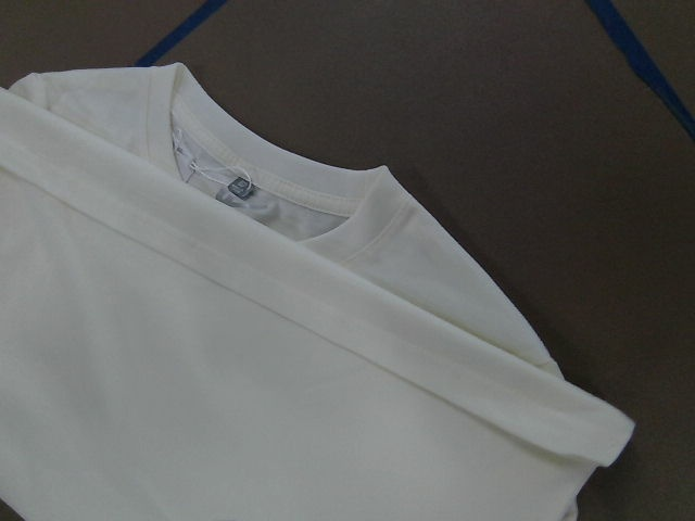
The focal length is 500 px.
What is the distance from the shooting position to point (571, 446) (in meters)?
0.257

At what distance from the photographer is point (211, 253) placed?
0.320m

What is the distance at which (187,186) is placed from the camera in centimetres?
32.5

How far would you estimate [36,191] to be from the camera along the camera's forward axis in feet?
1.201

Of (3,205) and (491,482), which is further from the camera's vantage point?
(3,205)

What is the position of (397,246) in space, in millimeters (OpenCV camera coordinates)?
(29, -7, 292)

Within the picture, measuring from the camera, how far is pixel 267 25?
323 mm

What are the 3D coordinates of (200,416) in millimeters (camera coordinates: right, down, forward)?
(-95, 101, 322)

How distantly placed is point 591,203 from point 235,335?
221 mm

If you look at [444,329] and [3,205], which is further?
[3,205]

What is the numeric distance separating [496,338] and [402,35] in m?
0.182

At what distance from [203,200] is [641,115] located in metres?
0.252

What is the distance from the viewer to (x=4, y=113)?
37.6 cm

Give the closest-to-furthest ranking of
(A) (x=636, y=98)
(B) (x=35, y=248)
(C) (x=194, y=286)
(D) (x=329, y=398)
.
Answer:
(A) (x=636, y=98) → (D) (x=329, y=398) → (C) (x=194, y=286) → (B) (x=35, y=248)

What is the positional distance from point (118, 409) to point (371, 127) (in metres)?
0.252

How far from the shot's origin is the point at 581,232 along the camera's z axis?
0.861 feet

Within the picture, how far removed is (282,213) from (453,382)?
0.143 meters

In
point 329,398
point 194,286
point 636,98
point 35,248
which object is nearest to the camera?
point 636,98

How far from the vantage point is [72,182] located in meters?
0.353

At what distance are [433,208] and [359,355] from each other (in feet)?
0.313

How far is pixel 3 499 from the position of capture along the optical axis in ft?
1.209

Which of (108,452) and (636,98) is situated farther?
(108,452)

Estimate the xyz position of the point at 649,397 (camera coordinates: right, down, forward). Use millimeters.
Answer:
(151, 70, 251)
